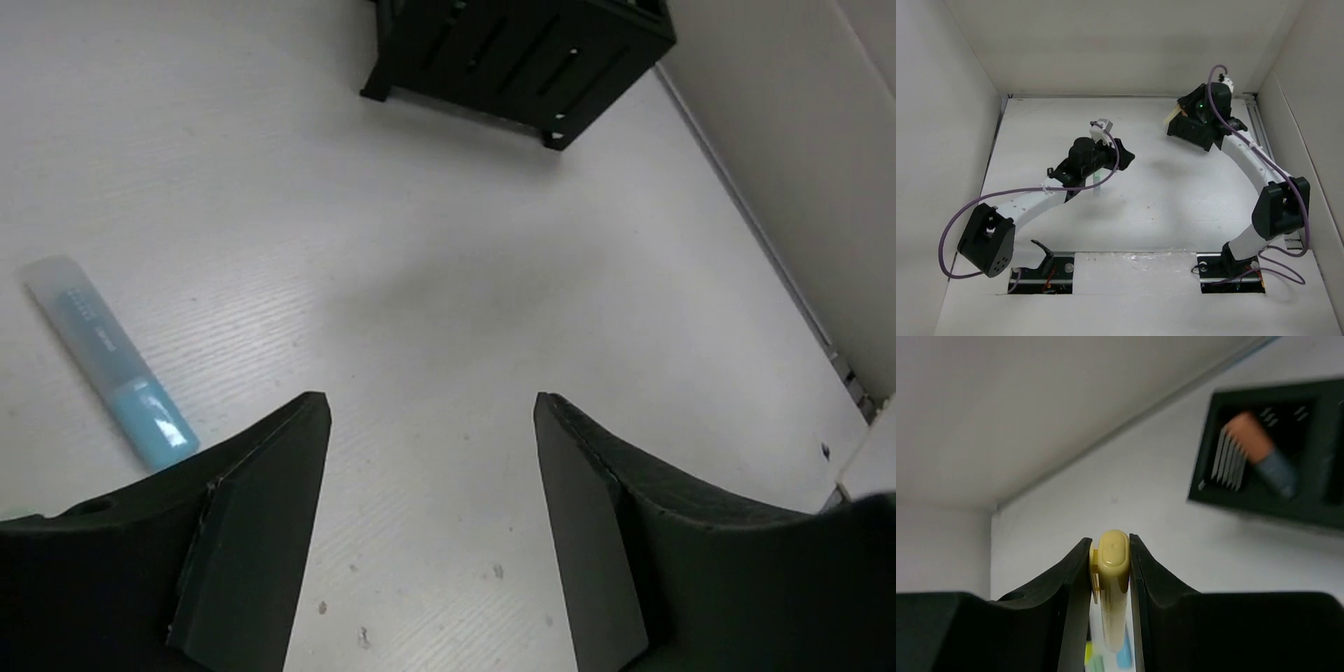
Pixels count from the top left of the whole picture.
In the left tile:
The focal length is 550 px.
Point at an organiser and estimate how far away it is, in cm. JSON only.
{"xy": [518, 49], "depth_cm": 37.0}
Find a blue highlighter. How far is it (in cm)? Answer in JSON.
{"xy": [112, 367], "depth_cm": 25.8}
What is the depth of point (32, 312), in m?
0.261
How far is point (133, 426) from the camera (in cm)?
25.4
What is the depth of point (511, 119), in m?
0.438
